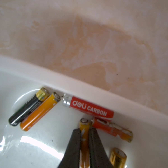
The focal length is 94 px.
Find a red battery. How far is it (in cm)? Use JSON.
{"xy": [90, 108], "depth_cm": 8.6}
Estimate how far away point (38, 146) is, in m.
0.097
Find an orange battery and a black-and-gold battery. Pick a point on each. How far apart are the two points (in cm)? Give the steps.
Orange battery: pixel (38, 112), depth ≈ 8.6 cm
Black-and-gold battery: pixel (28, 107), depth ≈ 8.7 cm
Offset in the image plane ≈ 1.0 cm
Depth offset = 8.7 − 8.6 = 0.1 cm
Total distance = √(offset in the image plane² + depth offset²) = √(1.0² + 0.1²) = 1.0 cm
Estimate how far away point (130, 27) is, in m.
0.101
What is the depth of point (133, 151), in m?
0.103
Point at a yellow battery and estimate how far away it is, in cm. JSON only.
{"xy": [84, 122], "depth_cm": 9.1}
